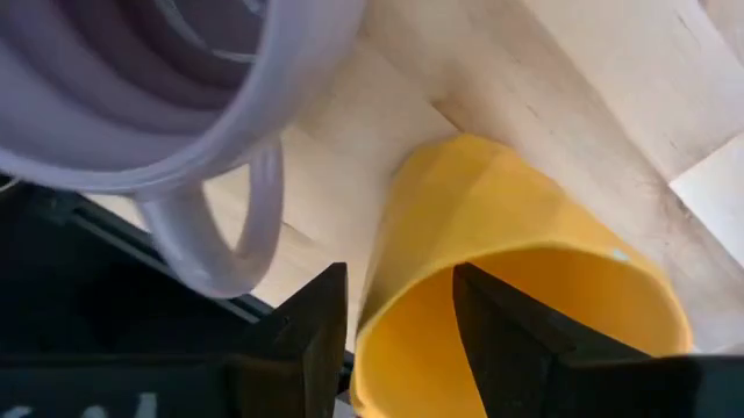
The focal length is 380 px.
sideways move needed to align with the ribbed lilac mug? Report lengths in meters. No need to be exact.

0.07 m to the left

